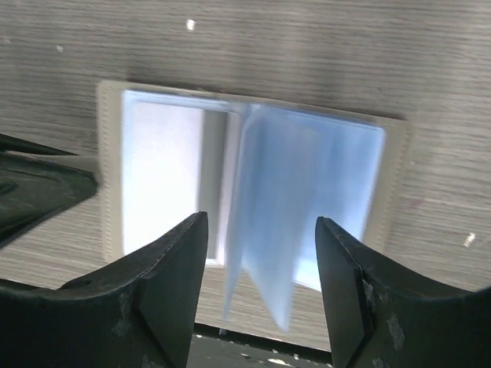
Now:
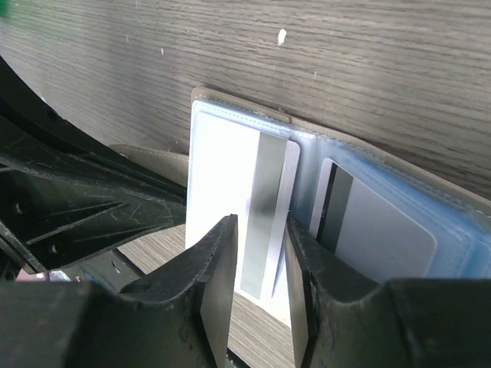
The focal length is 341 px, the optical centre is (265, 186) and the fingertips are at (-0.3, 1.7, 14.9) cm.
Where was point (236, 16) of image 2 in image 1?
[145, 12]
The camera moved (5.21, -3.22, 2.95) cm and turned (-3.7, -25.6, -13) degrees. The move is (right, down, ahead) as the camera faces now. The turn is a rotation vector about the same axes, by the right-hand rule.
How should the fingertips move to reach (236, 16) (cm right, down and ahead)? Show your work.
Match in image 1: (145, 12)
Lens distortion: small
With the camera's turn undone = (145, 12) rotated by (3.7, 25.6, 13) degrees = (344, -17)
Parallax in x = 344 - 236 = 108 px
Pixels from centre = 344 - 265 = 79 px
Depth = (focal length * move right - pixels from centre * move ahead) / parallax = (341 * 5.21 - 79 * 2.95) / 108 = (1776.61 - 233.05) / 108 = 1543.56 / 108 = 14.3 cm
Right of the camera = (x - centre x) * depth / focal length = (236 - 265) * 14.3 / 341 = -1.2 cm
Down from the camera = (y - centre y) * depth / focal length = (16 - 186) * 14.3 / 341 = -7.1 cm
From the fingertips = (right, down, depth) - fingertips = (-1.2, -7.1, 14.3) - (-0.3, 1.7, 14.9) = (-0.9, -8.8, -0.6) cm
Would closing now pinch that exact spot? no
